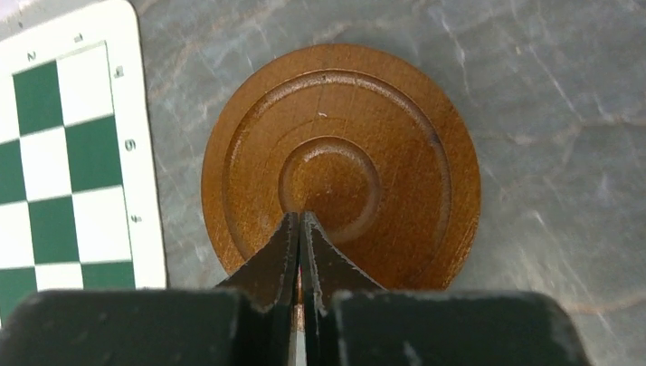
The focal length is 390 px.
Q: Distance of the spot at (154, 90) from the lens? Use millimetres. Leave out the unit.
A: 182
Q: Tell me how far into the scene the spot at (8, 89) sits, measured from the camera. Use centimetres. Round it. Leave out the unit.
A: 21
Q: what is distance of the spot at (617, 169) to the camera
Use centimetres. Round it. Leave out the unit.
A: 13
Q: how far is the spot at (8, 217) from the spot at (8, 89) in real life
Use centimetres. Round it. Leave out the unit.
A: 7
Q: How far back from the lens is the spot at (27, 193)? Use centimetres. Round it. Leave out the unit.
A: 21
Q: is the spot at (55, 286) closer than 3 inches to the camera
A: No
